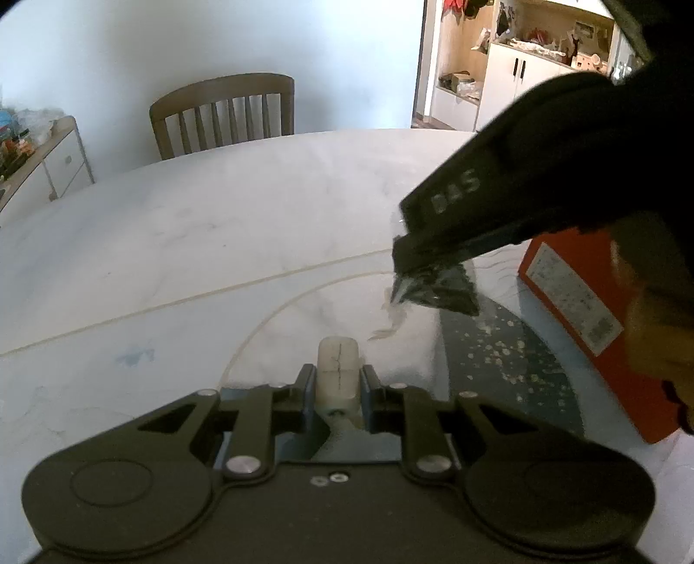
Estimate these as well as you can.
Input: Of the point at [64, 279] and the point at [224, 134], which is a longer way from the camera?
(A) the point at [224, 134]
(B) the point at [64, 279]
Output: A
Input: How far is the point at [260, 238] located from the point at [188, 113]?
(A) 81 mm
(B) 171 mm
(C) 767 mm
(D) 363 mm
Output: C
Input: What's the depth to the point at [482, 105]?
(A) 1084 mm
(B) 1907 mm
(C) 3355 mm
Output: B
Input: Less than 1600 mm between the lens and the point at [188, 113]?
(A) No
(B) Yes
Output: B
